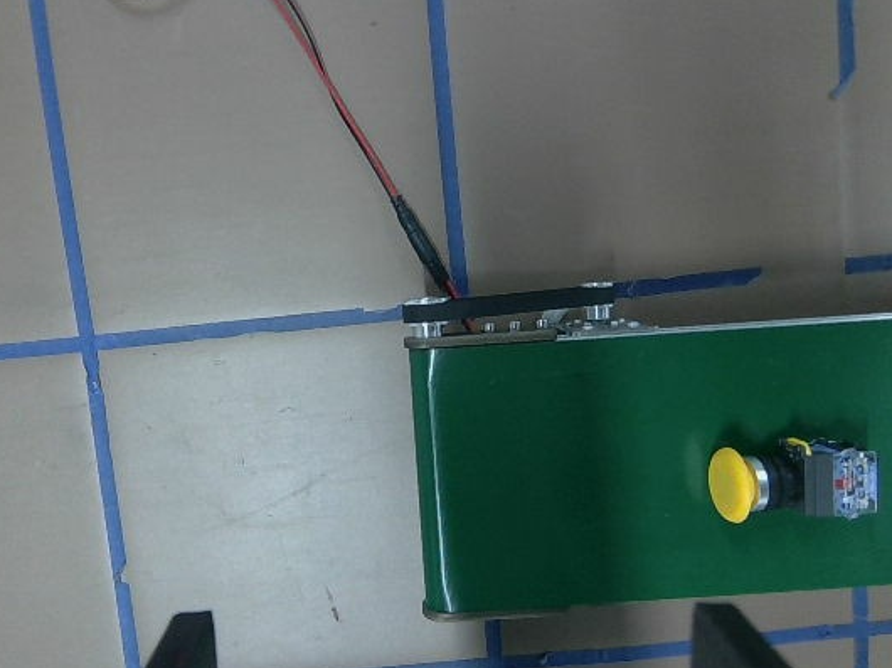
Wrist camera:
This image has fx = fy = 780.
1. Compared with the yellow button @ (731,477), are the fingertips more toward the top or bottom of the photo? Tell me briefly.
The fingertips are nearer the bottom of the photo than the yellow button @ (731,477).
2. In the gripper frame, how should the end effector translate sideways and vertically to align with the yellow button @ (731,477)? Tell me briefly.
Move 17.2 cm right and 4.0 cm down.
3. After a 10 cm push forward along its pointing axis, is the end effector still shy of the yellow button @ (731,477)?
Yes
